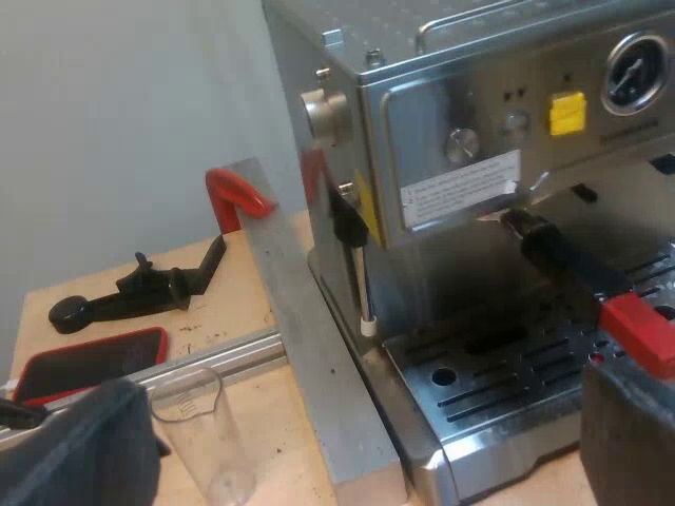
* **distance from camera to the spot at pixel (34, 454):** 8.9 cm.
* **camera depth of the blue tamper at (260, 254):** Not in the image.
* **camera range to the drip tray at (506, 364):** 50.0 cm.
